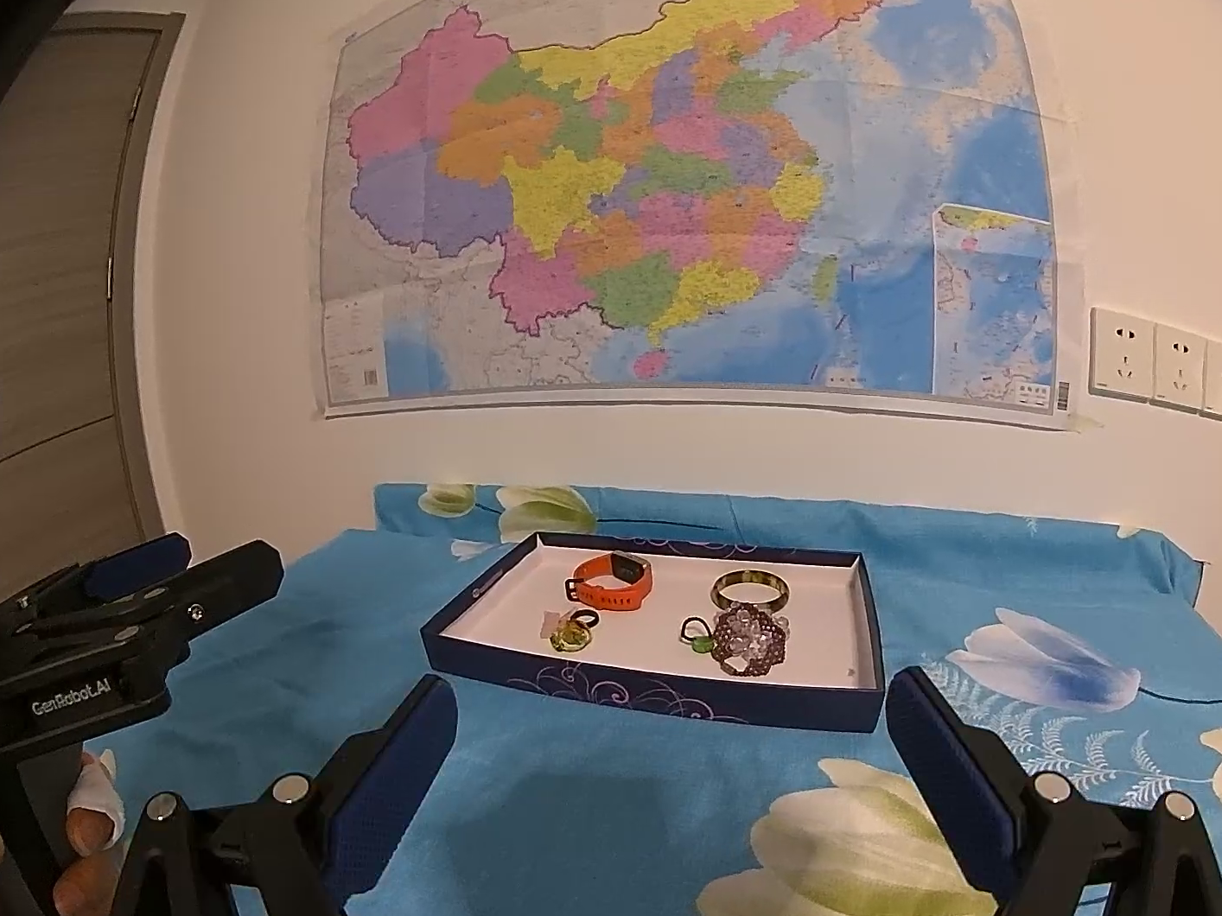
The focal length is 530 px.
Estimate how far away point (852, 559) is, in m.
0.425
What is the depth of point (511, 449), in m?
0.585
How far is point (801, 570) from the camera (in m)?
0.437
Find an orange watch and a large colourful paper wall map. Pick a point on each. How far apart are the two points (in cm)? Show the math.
Orange watch: pixel (620, 566), depth ≈ 45.5 cm
Large colourful paper wall map: pixel (624, 161), depth ≈ 43.5 cm
Difference in the image plane ≈ 40.0 cm
Depth difference = 45.5 - 43.5 = 2.0 cm
Straight-line distance = sqrt(difference in the image plane^2 + depth difference^2) = sqrt(40.0^2 + 2.0^2) = 40.0 cm
